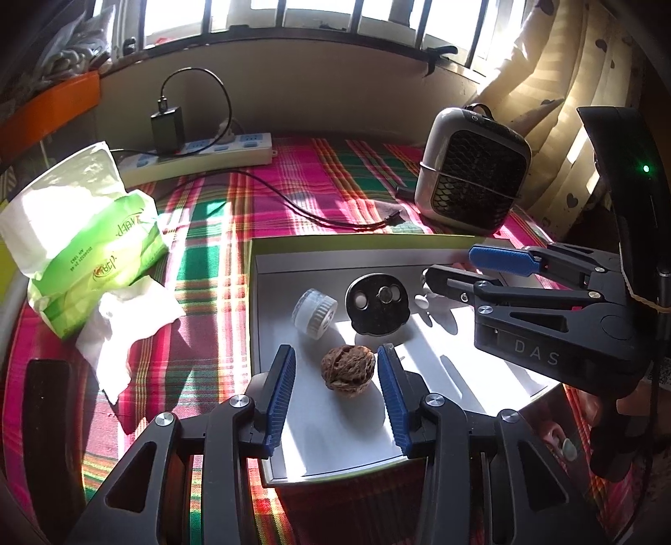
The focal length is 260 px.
Of the white power strip @ <197, 155> and the small heater fan @ <472, 168>, the one sitting further away is the white power strip.
In the depth comparison of the brown walnut @ <347, 372> and the screw @ <422, 301>, the closer one is the brown walnut.
In the depth comparison of pixel <178, 266> and pixel <392, 504>, the closer one is pixel <392, 504>.
The depth of the white ribbed cap @ <315, 312> is 146 millimeters.
Measured from the camera, pixel <543, 176> sits behind pixel <263, 179> by 214 millimeters.
Of pixel <257, 453> and pixel <204, 262>, the more remote from the camera is pixel <204, 262>.
From the lens, pixel <233, 128> is about 327 millimeters away.
The distance from the screw @ <422, 301> to the white ribbed cap @ <315, 312> is 86 millimeters.
